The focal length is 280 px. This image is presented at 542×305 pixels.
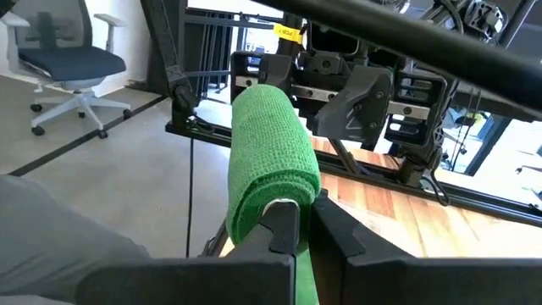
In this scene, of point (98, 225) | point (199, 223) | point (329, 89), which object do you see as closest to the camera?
point (329, 89)

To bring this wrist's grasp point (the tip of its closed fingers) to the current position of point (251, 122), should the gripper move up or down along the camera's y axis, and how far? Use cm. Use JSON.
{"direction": "up", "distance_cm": 3.3}

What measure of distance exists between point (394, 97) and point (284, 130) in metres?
0.14

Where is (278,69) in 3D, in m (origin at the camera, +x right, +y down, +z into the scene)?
(0.002, -0.069, 0.226)

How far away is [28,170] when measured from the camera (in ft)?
5.05

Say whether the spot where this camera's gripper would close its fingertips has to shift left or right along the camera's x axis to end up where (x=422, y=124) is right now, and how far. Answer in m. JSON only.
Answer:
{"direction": "right", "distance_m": 0.100}

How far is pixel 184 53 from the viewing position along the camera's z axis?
2.50 m

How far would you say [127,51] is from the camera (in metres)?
2.50

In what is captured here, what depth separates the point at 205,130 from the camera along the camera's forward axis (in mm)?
738

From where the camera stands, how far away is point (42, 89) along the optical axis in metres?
2.32

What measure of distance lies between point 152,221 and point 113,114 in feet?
4.15

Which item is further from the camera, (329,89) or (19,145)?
(19,145)

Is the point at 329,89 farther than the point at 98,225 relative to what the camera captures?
No

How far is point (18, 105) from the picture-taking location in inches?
82.79

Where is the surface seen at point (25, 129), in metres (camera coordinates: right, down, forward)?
(-1.711, -0.169, 1.861)

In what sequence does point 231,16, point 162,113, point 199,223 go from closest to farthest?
1. point 199,223
2. point 162,113
3. point 231,16

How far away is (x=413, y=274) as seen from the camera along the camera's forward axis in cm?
3.6

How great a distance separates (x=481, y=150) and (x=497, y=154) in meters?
0.90

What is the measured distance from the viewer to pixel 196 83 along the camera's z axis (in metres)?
2.72

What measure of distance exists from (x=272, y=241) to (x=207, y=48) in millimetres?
2876

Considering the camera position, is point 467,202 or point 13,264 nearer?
point 13,264

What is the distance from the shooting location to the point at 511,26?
1.13m

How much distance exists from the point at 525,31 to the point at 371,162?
3000 millimetres

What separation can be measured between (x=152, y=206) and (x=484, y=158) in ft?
8.26

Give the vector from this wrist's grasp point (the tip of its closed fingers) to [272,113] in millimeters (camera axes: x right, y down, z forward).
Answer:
(-12, -37, 16)

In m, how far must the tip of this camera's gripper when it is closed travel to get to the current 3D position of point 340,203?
0.51

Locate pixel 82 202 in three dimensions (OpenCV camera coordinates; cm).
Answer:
(-100.2, 25.3, 141.1)
